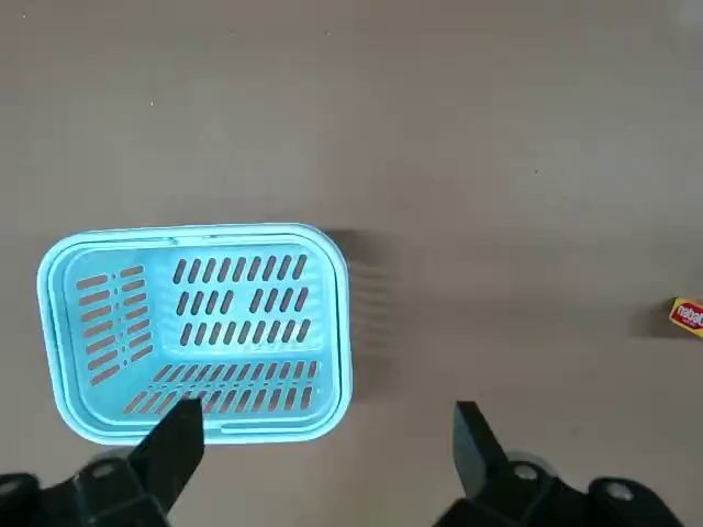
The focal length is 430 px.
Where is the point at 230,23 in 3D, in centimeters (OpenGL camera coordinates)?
(-16.4, 32.8, -56.3)

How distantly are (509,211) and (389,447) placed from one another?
1.293 feet

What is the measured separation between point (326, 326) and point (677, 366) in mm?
520

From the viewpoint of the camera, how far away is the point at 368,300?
61.7cm

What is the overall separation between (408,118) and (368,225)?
15.5 centimetres

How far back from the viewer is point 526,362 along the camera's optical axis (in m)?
0.627

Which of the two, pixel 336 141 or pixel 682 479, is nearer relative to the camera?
pixel 336 141

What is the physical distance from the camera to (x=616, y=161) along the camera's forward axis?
58.1 cm

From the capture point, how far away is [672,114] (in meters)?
0.569

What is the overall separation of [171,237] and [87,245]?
0.090 m

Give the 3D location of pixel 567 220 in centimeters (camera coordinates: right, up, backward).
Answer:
(30.0, 6.9, -59.4)

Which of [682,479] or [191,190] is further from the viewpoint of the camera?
[682,479]

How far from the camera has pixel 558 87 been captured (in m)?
0.568

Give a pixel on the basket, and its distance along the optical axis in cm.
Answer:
(67, 331), 45.9 cm

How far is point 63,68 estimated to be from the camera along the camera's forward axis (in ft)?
1.892

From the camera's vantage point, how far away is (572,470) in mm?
653

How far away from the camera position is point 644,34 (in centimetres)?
55.5
